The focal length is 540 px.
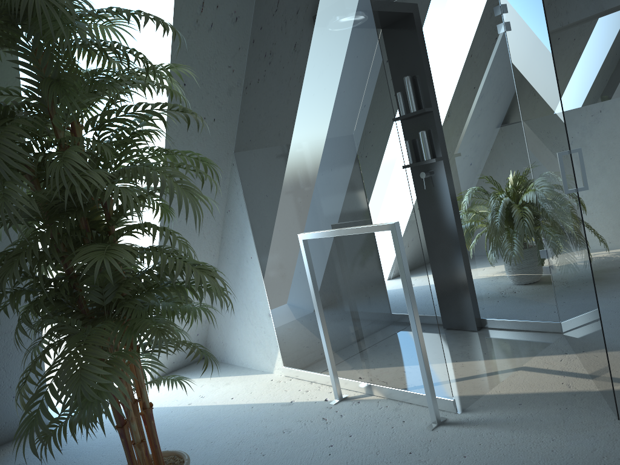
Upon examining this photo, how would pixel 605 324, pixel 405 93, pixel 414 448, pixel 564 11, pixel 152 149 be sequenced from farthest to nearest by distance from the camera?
pixel 564 11 → pixel 405 93 → pixel 605 324 → pixel 414 448 → pixel 152 149

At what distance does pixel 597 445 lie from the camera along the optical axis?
1.84 metres

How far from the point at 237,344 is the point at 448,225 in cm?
157

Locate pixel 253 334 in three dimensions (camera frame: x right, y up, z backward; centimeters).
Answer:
(-35, -65, -340)

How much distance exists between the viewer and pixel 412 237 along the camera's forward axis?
2.25m

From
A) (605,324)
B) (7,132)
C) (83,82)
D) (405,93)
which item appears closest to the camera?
(7,132)

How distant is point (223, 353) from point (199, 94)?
1860 mm

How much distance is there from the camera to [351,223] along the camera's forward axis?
2512 millimetres

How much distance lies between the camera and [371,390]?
2.66 metres

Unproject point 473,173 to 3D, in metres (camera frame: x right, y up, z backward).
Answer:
(0.95, 0.34, -3.11)

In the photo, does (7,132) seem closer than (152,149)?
Yes

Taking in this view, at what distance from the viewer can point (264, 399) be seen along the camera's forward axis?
2934 millimetres

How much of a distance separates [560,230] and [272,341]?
174 centimetres

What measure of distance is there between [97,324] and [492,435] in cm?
149

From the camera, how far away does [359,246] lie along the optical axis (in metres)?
2.50

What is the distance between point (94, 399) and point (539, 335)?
7.99ft

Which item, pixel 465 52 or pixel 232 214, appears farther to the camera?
pixel 232 214

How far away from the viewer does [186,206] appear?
144cm

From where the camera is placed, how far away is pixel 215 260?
3.51 metres

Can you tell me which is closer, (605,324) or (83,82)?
(83,82)

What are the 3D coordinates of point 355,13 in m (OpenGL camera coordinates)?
(0.19, 0.90, -2.22)

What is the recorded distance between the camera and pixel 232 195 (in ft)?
10.6

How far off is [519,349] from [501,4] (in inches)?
70.2
